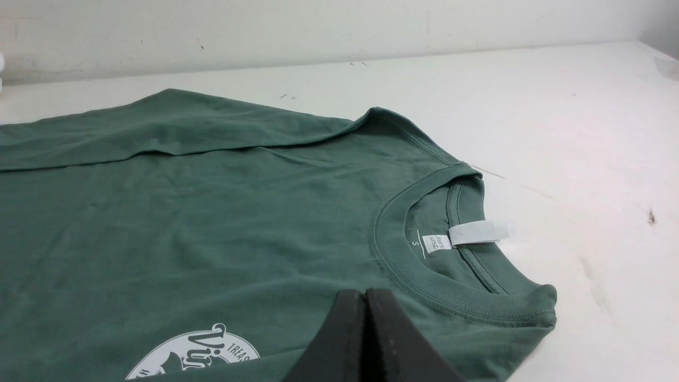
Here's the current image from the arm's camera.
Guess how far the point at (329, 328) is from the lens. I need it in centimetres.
9.5 cm
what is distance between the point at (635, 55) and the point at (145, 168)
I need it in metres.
0.692 m
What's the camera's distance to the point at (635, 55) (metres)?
0.713 m
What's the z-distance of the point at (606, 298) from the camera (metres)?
0.326 m
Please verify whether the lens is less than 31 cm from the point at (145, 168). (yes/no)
No
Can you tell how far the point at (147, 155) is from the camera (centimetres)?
51.7 cm
